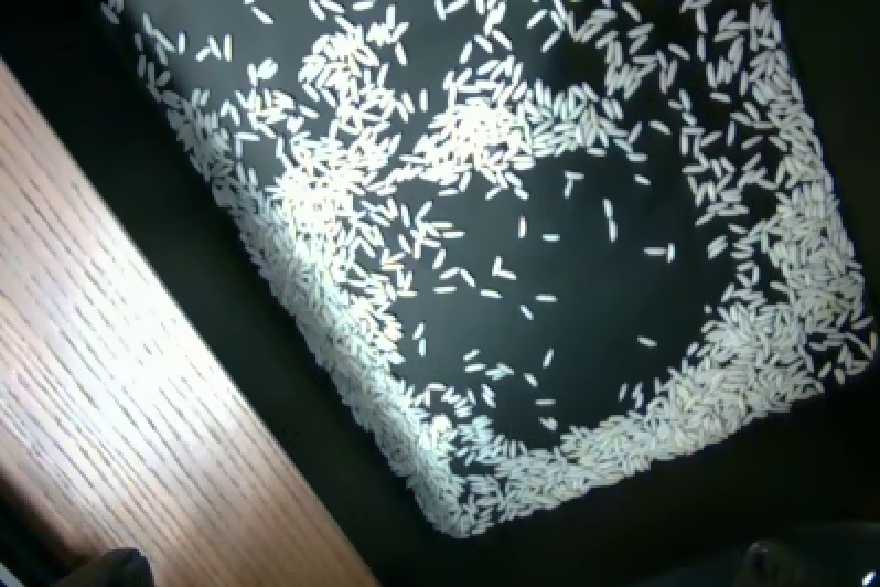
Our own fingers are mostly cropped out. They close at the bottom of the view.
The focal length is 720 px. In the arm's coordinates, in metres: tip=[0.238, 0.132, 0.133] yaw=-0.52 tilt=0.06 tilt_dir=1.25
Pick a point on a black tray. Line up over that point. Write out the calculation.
Black tray: at (874, 435)
Going straight down, the gripper lands at: (452, 267)
Offset right in the image: about 0.133 m
Offset up in the image: about -0.047 m
Image right, in the arm's axes = (cos(yaw), sin(yaw)) = (cos(-0.52), sin(-0.52)) = (0.868, -0.497)
Image up, in the arm's axes = (-sin(yaw), cos(yaw)) = (0.497, 0.868)
Move = offset right * image right + offset up * image up = 0.133 * (0.868, -0.497) + (-0.047) * (0.497, 0.868) = (0.092, -0.107) m
Goal = tip + move = (0.238, 0.132) + (0.092, -0.107) = (0.330, 0.025) m
Length of the move = sqrt(0.092^2 + (-0.107)^2) = 0.141 m
Lined up before the move (within 0.02 m)? 0.141 >= 0.02, so no
